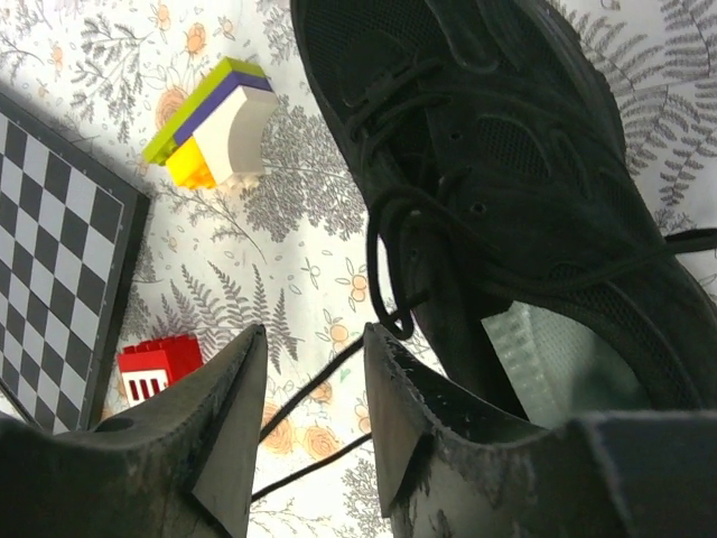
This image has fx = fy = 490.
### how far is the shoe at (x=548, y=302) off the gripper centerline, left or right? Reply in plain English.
With respect to the gripper tips, the lateral displacement of the shoe at (x=548, y=302) is 6.8 cm to the right.

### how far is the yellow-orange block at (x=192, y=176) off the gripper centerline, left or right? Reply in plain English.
With respect to the gripper tips, the lateral displacement of the yellow-orange block at (x=192, y=176) is 8.0 cm to the left.

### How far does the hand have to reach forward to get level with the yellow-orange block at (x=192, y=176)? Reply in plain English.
The forward distance from the fingertips along the gripper's pointing direction to the yellow-orange block at (x=192, y=176) is 16.8 cm.

